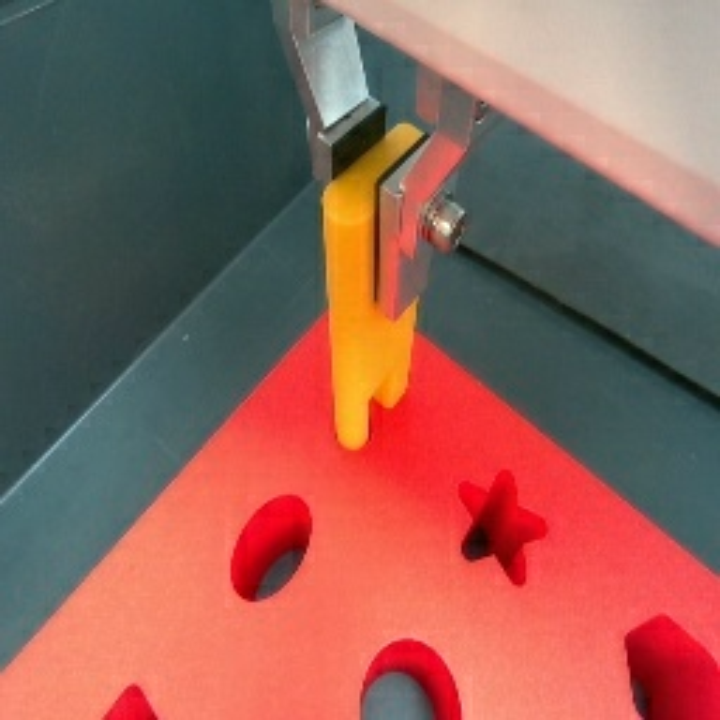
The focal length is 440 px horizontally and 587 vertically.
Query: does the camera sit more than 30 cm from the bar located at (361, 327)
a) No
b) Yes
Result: a
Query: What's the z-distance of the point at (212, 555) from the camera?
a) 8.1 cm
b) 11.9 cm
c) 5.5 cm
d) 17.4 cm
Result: d
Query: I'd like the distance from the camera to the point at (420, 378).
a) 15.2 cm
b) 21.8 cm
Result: b
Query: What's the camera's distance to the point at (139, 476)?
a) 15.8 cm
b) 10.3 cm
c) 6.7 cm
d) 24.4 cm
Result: d
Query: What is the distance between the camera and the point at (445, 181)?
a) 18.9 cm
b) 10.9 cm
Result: b
